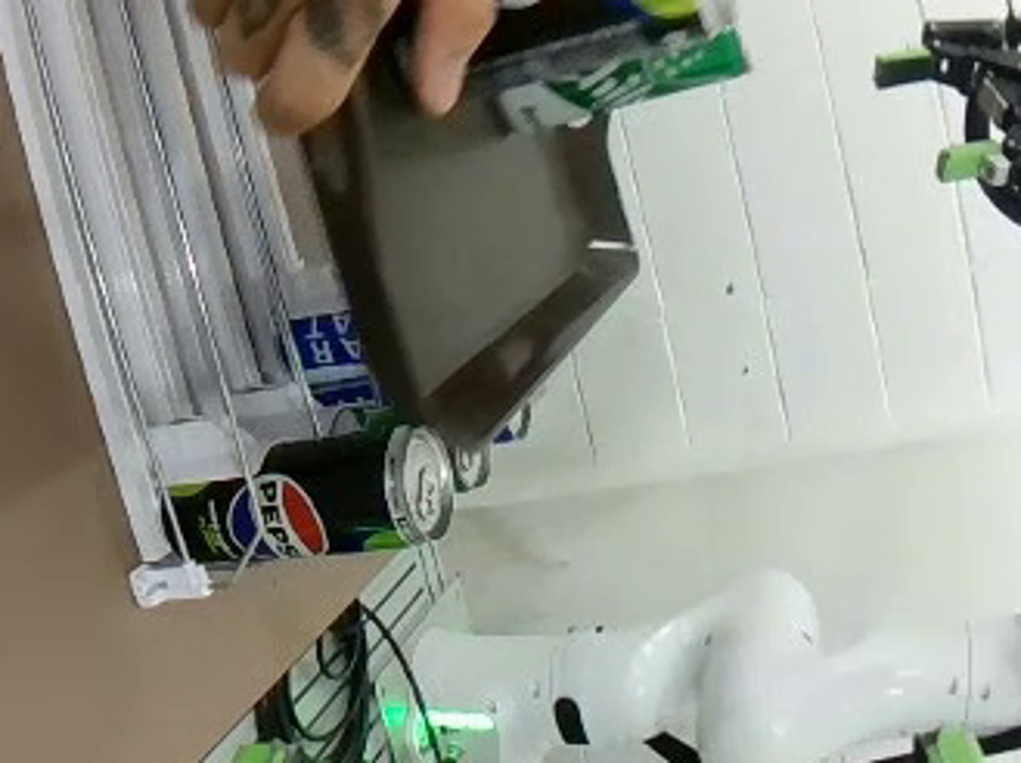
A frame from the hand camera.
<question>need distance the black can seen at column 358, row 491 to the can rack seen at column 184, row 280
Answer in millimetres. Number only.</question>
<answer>177</answer>
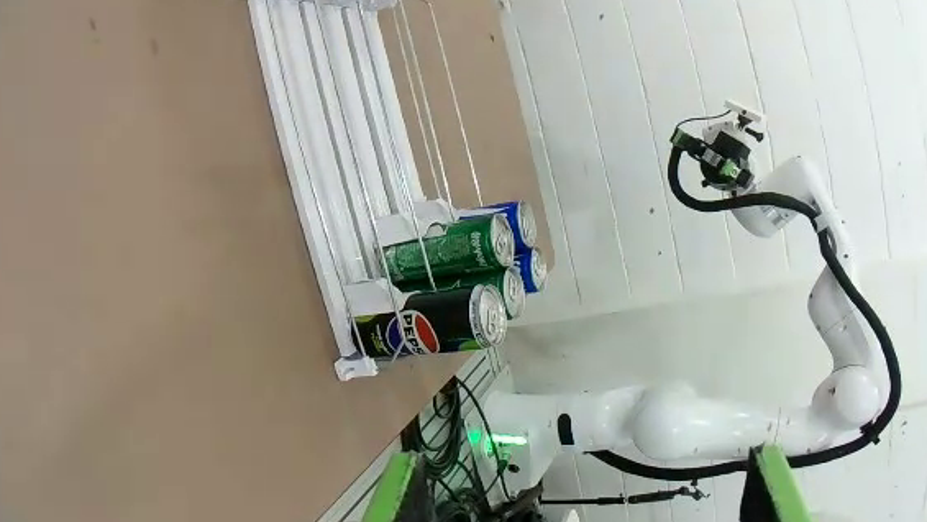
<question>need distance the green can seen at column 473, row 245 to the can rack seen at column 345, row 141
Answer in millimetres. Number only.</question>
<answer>169</answer>
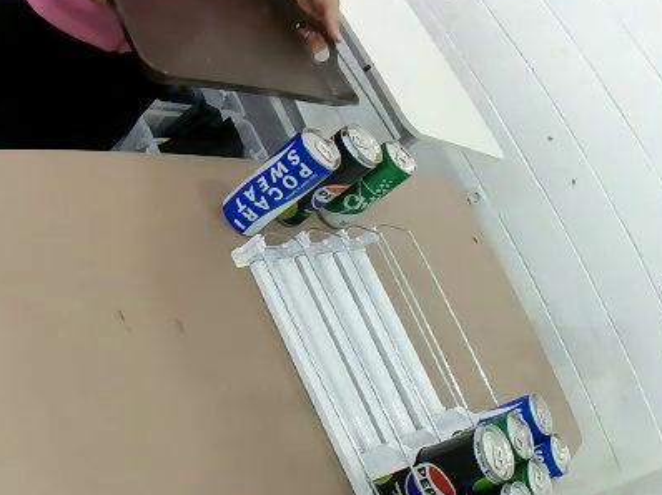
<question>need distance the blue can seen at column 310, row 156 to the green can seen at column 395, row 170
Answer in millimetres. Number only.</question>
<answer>161</answer>
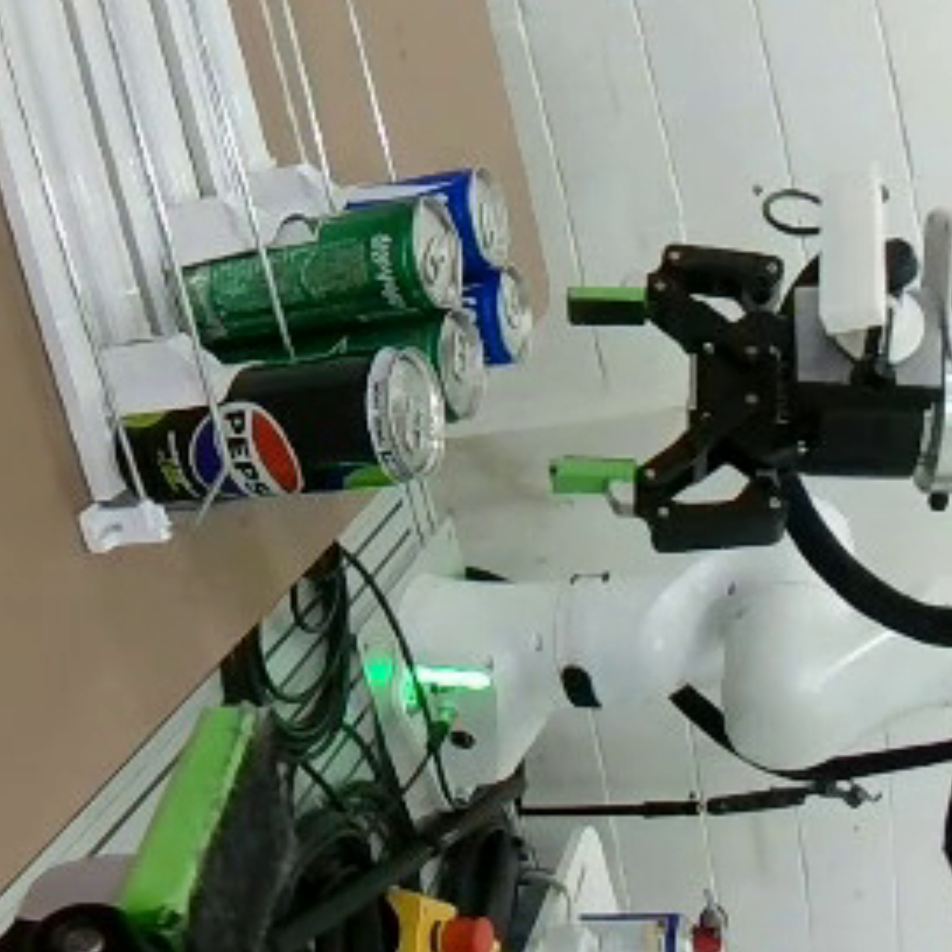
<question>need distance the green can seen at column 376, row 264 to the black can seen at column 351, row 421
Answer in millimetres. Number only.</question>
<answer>86</answer>
